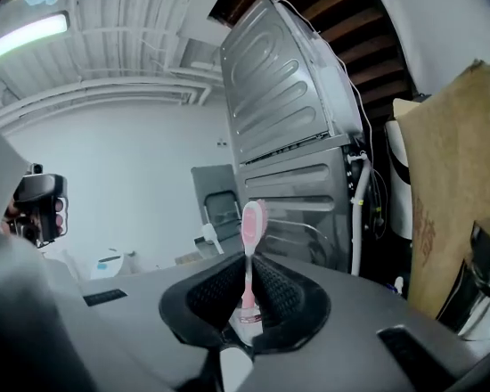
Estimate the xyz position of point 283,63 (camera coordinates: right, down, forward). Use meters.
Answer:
(0.130, -0.462, 0.334)

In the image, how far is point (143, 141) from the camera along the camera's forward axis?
1528mm

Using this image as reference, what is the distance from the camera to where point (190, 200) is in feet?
6.067

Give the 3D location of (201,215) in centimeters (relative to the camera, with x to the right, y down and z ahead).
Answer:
(-58.1, 27.3, 178.6)

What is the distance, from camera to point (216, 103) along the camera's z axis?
2.084 meters

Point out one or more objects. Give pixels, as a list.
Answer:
- pink toothbrush (252, 229)

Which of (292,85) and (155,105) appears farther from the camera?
(155,105)

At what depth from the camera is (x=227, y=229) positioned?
193.9cm

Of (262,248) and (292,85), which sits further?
(262,248)

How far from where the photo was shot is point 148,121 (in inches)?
60.65

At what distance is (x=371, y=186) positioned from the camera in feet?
1.426

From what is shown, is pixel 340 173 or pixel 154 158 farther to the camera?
pixel 154 158

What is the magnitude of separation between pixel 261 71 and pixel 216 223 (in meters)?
1.774

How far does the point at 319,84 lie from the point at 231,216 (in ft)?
6.147

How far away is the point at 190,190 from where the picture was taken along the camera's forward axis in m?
1.860

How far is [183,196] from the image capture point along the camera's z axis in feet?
5.930

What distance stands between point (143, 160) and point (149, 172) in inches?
7.16

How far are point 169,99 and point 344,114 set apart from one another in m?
2.220
